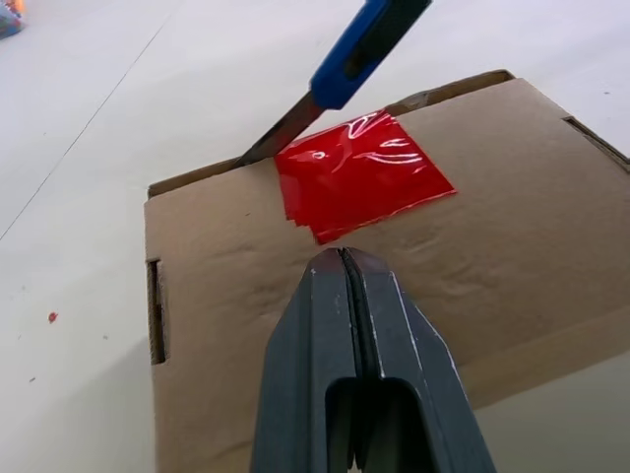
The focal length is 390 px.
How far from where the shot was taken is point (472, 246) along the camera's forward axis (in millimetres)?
103

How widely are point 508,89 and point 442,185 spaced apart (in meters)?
0.053

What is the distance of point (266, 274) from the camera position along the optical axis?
0.106 m

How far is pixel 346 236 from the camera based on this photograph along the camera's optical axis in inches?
4.20

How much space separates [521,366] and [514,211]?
0.043 m

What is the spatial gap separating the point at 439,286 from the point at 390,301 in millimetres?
34

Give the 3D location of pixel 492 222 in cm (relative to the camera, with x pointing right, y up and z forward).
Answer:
(4.9, 0.4, 10.5)

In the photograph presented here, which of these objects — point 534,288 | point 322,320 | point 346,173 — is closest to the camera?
point 322,320

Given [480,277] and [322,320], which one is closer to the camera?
[322,320]

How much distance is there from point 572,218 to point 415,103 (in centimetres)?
6.8

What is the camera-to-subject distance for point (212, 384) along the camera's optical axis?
92 mm

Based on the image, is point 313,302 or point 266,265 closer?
point 313,302

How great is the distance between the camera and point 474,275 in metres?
0.098

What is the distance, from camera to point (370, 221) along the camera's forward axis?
4.31 inches

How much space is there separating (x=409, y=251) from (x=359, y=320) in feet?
0.135

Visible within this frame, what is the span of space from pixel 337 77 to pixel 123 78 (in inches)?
11.80

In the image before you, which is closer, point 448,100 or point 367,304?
point 367,304

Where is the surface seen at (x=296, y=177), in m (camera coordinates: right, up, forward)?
(-0.006, 0.020, 0.126)

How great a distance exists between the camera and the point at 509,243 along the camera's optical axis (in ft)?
0.326

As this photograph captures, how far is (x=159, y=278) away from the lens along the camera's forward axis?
0.362 feet

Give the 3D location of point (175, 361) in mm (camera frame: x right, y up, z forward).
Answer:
(-34, -30, 95)

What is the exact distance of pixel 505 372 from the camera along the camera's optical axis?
8.4 cm

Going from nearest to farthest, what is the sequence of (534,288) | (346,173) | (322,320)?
(322,320) < (534,288) < (346,173)
